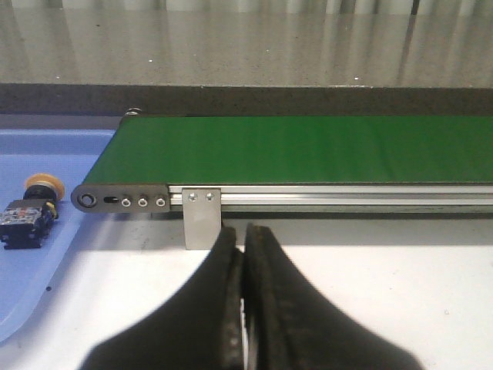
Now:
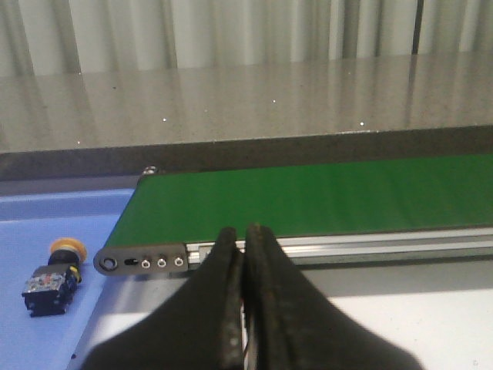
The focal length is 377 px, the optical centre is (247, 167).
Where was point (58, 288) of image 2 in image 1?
[33, 222]
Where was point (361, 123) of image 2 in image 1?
[355, 78]
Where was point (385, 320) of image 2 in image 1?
[361, 269]
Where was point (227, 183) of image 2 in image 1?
[213, 129]
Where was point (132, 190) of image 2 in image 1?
[113, 130]
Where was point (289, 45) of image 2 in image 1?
out of view
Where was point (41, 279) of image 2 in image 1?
[15, 212]
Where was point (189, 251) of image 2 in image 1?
[172, 193]
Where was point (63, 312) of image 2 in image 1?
[39, 246]
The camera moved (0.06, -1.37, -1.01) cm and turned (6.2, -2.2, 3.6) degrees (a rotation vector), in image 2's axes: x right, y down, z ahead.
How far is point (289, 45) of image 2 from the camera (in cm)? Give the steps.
Match in image 1: out of view, so can't triangulate
Depth by eye ≈ 108.1 cm
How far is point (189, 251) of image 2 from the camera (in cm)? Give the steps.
Match in image 1: (172, 193)
Lens distortion: small
Corrected for the turn = (172, 193) rotated by (-6.2, 2.2, -3.6) degrees = (189, 238)
Shift in y = 238 - 251 = -13 px
Pixels from centre = 238 - 167 = 71 px
Depth = (focal length · move down - pixels from centre · move ahead) / shift = (377 · (-1.37) - 71 · (-1.01)) / (-13) = (-516.49 - (-71.71)) / (-13) = -444.78 / (-13) = 34.2 cm
